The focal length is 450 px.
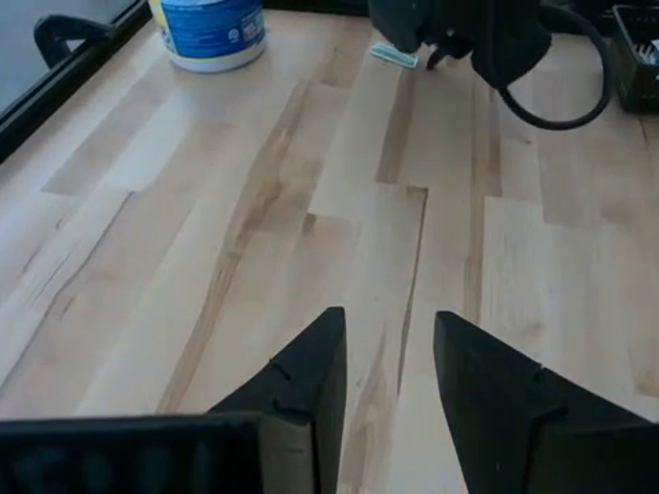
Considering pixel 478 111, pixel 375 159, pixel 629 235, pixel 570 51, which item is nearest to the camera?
pixel 629 235

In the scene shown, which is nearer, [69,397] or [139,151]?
[69,397]

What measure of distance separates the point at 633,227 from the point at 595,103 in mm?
155

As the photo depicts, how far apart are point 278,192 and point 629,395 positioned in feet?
0.885

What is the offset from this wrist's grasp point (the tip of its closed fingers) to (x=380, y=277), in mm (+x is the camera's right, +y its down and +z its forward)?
(19, 1, 189)

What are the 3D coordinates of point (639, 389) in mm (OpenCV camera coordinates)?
(176, 81, 240)

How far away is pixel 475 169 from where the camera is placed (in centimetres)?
35.9

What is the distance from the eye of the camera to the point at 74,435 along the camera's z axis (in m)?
0.036

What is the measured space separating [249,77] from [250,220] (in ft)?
0.643

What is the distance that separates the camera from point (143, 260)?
0.319 meters

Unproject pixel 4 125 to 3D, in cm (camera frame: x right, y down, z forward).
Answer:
(-28.2, -10.6, 40.0)

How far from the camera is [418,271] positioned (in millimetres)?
299

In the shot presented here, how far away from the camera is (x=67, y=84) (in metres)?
0.451

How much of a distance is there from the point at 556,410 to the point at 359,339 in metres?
0.215

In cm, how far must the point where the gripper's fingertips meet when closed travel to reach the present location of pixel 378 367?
15.9

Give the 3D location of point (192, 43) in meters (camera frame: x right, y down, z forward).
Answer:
(-0.132, -0.198, 0.439)

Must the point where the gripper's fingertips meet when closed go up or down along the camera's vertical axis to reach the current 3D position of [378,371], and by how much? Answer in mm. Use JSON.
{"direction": "down", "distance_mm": 52}

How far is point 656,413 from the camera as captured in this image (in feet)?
0.756

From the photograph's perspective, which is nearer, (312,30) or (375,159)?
(375,159)

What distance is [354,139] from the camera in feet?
1.275

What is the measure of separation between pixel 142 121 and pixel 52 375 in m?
0.244

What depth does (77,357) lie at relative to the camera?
27.5 centimetres

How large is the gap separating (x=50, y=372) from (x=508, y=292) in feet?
0.939

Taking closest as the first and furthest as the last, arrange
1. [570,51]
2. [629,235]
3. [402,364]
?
1. [402,364]
2. [629,235]
3. [570,51]

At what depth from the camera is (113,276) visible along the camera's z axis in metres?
0.311

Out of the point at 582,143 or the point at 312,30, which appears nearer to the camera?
the point at 582,143

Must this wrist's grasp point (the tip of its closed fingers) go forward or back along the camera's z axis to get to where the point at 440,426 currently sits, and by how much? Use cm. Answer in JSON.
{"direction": "forward", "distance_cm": 12.7}
